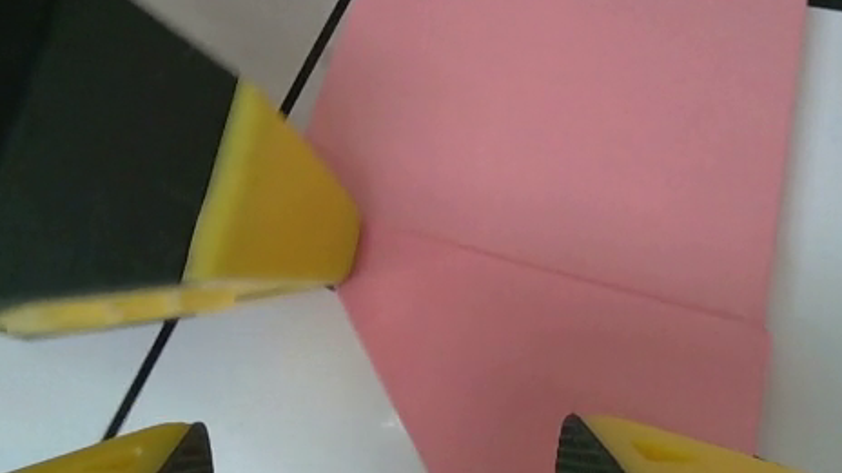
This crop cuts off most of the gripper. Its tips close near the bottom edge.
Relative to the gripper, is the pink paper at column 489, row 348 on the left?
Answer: no
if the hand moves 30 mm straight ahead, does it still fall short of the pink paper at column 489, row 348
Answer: yes
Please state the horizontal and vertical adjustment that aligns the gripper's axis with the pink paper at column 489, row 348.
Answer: 23 mm right; 26 mm down
